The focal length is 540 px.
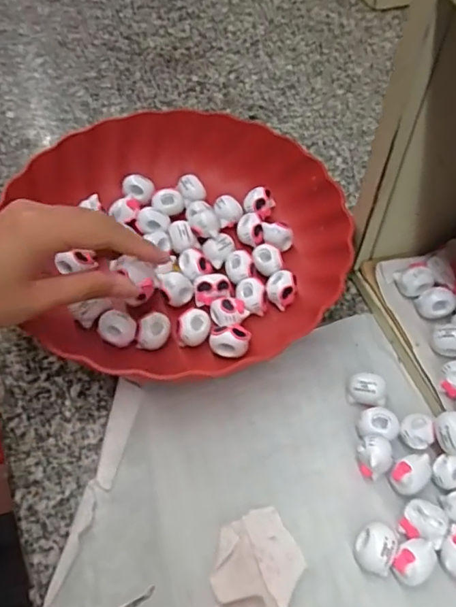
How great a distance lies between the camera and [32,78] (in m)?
0.574

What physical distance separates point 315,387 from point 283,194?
0.171m

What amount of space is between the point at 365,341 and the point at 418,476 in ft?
0.341

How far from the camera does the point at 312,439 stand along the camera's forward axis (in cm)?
33.7

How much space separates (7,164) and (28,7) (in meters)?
0.285

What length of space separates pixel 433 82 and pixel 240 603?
29.0 cm

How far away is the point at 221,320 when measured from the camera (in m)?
0.367

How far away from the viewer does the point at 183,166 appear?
18.39 inches

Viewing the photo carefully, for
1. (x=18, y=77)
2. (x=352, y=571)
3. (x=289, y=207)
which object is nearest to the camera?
(x=352, y=571)

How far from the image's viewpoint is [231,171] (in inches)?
18.40

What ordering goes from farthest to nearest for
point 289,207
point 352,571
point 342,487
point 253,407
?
point 289,207, point 253,407, point 342,487, point 352,571

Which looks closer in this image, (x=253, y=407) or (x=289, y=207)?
(x=253, y=407)

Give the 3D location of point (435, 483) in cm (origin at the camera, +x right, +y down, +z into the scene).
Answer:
(12.4, 10.8, 30.9)

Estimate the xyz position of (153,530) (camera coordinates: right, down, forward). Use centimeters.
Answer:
(-4.1, 12.8, 30.3)

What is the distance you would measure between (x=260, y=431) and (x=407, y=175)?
186mm

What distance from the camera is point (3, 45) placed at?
1.981 ft

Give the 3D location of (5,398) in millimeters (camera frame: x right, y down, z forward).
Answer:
(-142, 62, 357)

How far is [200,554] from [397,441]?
0.442 ft

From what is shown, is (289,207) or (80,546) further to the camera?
(289,207)

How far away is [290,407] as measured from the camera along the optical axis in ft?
1.151

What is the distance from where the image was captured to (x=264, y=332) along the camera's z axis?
38.5 cm

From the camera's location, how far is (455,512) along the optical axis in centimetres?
28.9

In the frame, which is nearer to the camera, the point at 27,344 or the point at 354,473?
the point at 354,473
